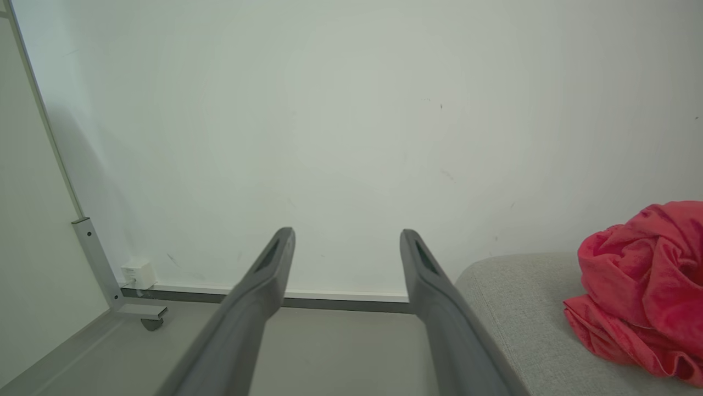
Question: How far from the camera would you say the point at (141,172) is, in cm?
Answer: 81.1 centimeters

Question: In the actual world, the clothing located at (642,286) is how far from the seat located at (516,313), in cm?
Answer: 13.7 centimeters

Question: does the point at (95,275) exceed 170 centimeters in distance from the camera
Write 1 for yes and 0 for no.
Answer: 0

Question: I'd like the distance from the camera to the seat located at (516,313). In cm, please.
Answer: 34.4 centimeters

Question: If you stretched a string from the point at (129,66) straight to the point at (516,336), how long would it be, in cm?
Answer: 102.7 centimeters

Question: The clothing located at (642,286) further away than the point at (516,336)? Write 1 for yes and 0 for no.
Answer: 0

